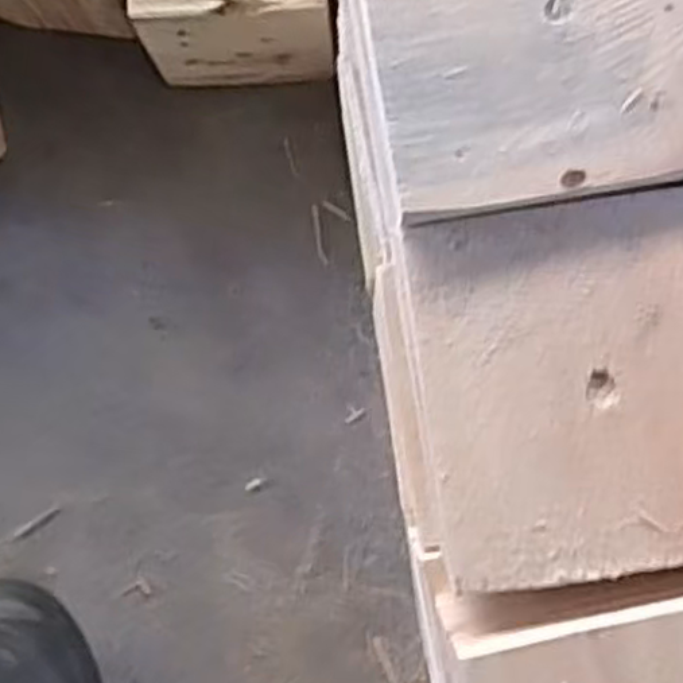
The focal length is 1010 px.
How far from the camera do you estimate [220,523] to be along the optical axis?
54.3 cm

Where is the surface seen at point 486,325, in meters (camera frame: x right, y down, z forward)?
(0.036, -0.004, 0.245)

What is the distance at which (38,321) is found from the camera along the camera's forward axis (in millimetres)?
549

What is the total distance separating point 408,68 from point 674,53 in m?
0.06

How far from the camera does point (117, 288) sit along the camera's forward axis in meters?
0.55

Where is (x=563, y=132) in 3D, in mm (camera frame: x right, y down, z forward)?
(53, -50, 239)

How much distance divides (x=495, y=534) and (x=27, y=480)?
36.9cm

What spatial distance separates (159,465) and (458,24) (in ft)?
1.18

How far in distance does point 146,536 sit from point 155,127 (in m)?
0.22

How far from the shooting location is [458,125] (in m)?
0.24

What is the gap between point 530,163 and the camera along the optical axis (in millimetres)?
238

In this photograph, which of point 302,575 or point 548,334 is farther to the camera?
point 302,575

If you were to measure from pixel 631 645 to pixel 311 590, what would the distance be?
31.9 cm

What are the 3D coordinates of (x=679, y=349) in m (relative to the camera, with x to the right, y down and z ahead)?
(0.082, 0.002, 0.243)

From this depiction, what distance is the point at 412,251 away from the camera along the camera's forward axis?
0.807 feet

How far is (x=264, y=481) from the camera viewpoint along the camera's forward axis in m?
0.54

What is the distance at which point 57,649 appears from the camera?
495 mm

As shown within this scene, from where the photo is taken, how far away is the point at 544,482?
243mm

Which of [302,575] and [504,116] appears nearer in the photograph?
[504,116]

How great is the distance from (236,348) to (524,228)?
0.31 m

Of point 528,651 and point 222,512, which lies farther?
point 222,512
